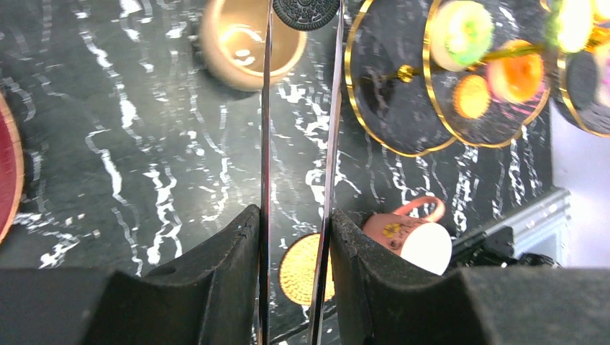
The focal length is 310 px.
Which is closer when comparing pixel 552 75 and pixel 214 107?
pixel 552 75

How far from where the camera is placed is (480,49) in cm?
31.1

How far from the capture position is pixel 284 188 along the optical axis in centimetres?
40.8

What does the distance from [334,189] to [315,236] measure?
0.234 feet

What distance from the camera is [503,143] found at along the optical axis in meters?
0.35

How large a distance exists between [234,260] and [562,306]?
7.0 cm

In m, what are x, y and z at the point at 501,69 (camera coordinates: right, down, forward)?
(0.222, -0.117, 0.339)

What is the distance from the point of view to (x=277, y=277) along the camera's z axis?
0.42 metres

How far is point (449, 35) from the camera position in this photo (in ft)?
0.97

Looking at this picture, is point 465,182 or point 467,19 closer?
point 467,19

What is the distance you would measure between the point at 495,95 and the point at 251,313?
371 millimetres

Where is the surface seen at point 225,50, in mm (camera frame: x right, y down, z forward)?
(-65, -110, 273)

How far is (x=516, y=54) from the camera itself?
1.047ft

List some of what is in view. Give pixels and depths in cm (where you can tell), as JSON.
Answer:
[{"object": "dark sandwich cookie", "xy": [306, 11]}, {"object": "tan mug", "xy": [241, 42], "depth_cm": 34.6}]

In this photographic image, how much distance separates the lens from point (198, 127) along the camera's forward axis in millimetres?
356

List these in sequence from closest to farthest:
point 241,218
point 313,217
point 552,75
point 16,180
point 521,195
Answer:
point 241,218, point 552,75, point 16,180, point 313,217, point 521,195

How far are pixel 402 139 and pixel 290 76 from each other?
20.3 cm

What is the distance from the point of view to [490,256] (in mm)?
563
